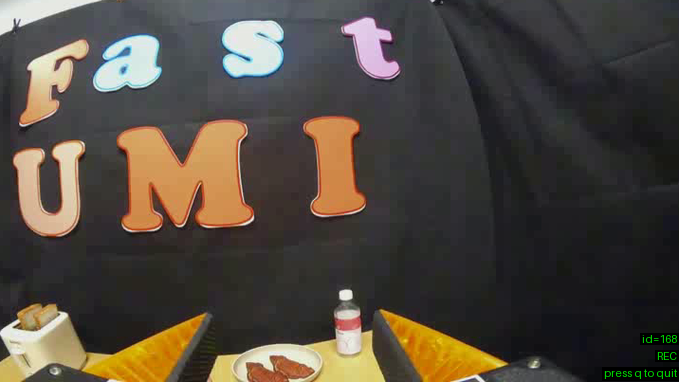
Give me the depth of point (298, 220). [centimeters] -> 75.6
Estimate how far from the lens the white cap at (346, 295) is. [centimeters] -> 60.6
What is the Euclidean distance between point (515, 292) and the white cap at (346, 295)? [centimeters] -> 58.0
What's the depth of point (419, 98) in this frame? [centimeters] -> 90.1
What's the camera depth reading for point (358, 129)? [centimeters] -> 83.3
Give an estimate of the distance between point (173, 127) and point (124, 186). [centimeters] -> 21.2
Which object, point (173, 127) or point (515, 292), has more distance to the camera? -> point (515, 292)
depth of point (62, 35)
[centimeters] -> 57.3
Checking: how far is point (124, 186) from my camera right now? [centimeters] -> 63.3
